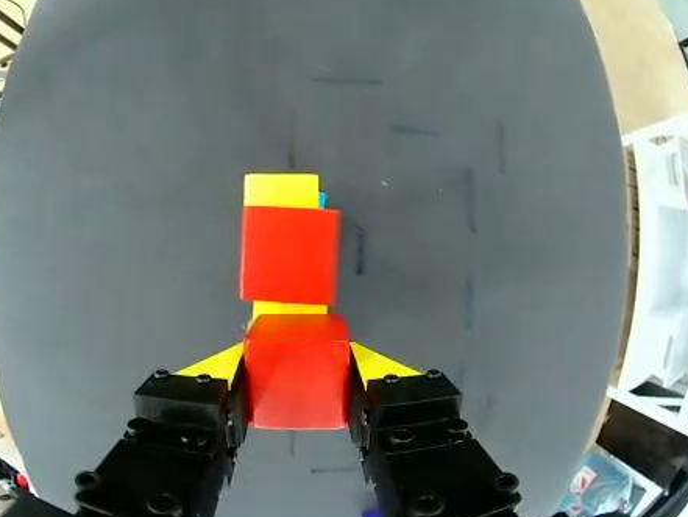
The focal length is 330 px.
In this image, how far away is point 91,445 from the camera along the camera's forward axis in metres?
0.209

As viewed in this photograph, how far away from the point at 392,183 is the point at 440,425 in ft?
0.574

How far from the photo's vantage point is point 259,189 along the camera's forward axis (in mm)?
126

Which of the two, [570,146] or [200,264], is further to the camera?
[570,146]

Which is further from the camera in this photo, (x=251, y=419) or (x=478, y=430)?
(x=478, y=430)

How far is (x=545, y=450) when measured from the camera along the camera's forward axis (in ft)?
0.829

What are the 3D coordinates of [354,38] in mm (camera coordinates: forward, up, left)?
(211, 166, -12)

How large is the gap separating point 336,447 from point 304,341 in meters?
0.188

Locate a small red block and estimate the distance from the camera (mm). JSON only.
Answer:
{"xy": [297, 367], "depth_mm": 89}

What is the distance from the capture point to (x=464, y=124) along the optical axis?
0.223 m

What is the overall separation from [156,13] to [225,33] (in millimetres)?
79

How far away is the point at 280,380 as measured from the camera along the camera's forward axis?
0.089m

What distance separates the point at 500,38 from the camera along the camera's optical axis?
0.729 feet

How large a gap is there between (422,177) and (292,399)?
0.585 feet

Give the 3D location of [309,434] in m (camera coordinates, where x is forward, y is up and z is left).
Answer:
(0.226, -0.136, 0.023)

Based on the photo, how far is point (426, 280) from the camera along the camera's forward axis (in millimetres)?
227

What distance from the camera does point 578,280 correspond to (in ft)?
0.793

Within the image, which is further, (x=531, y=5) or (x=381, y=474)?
(x=531, y=5)
